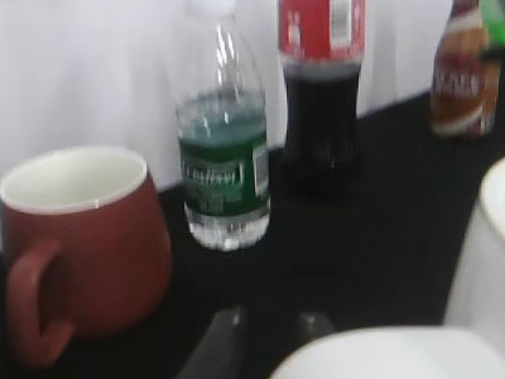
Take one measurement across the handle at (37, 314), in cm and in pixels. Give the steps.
Actual size ≈ 5.6 cm
Edge pixels: (28, 249), (46, 367)
Apparent size = √((46 - 28)² + (367 - 249)²) = 119 px
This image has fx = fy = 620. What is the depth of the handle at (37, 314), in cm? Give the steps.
Distance = focal length · actual size / apparent size = 620 · 5.6 / 119 = 29.2 cm
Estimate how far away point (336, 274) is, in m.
0.367
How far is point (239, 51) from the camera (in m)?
0.377
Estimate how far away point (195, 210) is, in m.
0.403
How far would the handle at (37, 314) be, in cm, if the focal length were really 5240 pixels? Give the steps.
Distance = focal length · actual size / apparent size = 5240 · 5.6 / 119 = 246.6 cm
